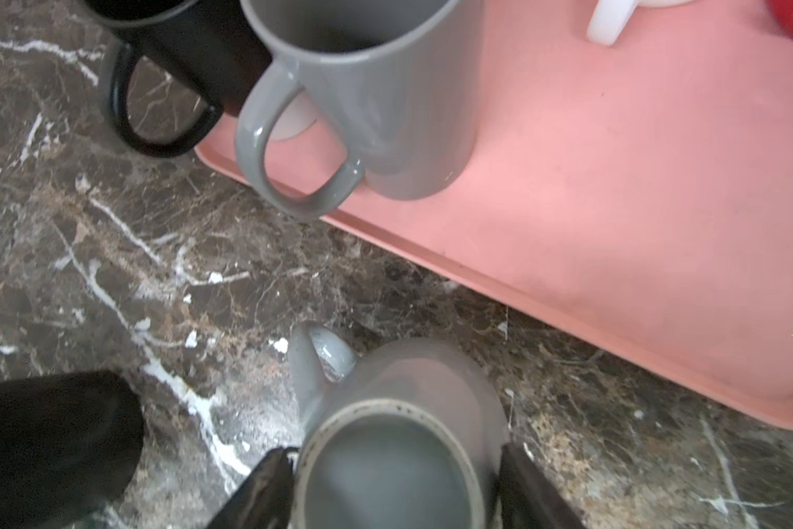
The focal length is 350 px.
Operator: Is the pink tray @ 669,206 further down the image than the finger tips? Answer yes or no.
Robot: No.
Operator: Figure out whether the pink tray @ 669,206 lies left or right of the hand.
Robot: Should be right.
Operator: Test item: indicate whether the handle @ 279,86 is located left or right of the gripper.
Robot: I'd say left.
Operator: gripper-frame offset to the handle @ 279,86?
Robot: It's 36 millimetres left, 85 millimetres up and 66 millimetres forward in the gripper's frame.
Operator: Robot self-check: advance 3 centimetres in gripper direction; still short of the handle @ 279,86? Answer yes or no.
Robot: yes
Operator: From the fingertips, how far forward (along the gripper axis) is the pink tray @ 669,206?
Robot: Roughly 111 millimetres.
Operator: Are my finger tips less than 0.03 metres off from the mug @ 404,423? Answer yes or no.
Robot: yes
